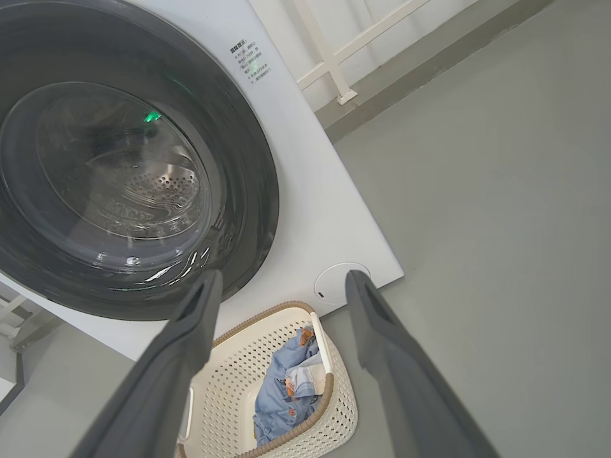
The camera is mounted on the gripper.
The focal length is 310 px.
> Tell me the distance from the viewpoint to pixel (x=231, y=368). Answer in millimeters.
615
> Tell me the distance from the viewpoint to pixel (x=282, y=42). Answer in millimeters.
1127
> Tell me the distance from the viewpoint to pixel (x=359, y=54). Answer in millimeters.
1265
